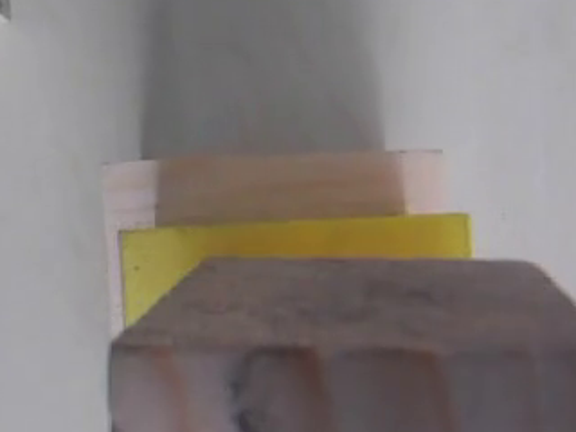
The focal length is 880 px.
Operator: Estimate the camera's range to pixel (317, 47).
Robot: 30.6 cm
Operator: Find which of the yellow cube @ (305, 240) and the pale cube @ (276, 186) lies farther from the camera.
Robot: the pale cube
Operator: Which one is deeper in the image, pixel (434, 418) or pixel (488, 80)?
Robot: pixel (488, 80)
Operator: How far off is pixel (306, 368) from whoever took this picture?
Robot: 7.5 cm
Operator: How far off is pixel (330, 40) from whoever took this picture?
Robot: 30.7 cm
